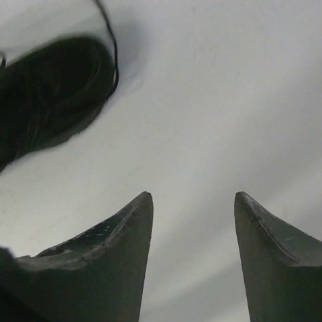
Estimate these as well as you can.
Say the depth of the shoe at pixel (7,111). I need it in inches.
11.4
State the lateral offset of the shoe at pixel (7,111) with respect to the gripper tips. I need it in inches.
left: 7.4
